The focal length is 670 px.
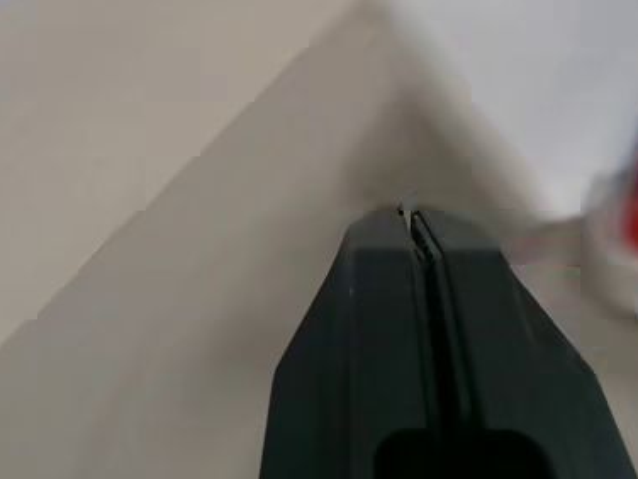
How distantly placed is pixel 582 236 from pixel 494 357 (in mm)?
130

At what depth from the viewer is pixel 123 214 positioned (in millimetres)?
315

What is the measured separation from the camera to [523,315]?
0.221ft

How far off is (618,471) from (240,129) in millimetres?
289

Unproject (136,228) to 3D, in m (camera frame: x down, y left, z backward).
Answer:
(-0.005, 0.080, -0.303)

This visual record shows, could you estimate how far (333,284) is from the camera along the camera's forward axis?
74 mm

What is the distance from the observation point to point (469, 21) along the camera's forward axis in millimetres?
160

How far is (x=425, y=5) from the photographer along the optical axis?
15.4 centimetres

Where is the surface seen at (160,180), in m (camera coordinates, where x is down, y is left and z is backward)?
(-0.028, 0.075, -0.324)

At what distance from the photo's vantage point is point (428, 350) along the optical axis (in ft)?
0.223

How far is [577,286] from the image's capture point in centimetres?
17.6

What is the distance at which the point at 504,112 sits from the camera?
0.528 ft

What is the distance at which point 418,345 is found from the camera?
0.219 ft

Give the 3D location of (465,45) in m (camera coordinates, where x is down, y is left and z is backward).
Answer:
(-0.047, -0.036, -0.159)
